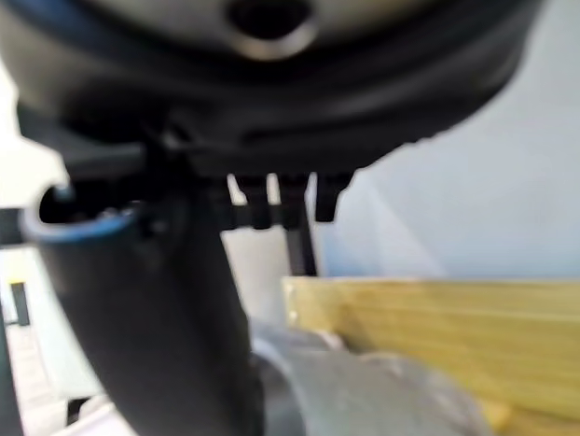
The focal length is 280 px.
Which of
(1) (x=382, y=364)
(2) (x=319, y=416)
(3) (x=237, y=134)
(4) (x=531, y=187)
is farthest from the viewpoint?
(4) (x=531, y=187)

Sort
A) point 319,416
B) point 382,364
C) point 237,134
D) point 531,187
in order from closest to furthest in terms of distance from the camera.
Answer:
point 237,134, point 319,416, point 382,364, point 531,187

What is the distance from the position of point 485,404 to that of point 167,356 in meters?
0.20

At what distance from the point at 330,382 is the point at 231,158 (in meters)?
0.11

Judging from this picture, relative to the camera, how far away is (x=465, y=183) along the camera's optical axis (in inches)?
9.31

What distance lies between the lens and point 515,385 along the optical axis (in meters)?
0.16

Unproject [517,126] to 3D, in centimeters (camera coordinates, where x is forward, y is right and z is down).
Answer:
(20.8, 16.6, -6.7)

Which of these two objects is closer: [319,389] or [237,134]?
[237,134]

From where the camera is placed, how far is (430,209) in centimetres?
26.0

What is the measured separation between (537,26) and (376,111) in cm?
24.9

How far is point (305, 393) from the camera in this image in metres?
0.12

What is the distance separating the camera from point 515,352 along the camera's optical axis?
165 millimetres

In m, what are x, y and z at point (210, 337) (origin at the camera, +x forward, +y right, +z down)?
(0.069, -0.020, 0.030)

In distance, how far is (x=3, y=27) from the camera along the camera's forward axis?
4.1cm

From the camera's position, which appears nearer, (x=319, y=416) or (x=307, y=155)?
(x=307, y=155)

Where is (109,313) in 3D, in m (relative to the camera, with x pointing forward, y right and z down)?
(0.058, -0.038, 0.020)

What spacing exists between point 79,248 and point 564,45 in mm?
290

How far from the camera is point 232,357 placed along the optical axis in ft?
0.25

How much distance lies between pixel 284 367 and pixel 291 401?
0.01 m

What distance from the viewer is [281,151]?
0.06m

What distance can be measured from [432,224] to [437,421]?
17.1cm

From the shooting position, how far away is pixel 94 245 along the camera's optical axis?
5.2 cm

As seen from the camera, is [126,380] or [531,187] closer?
[126,380]
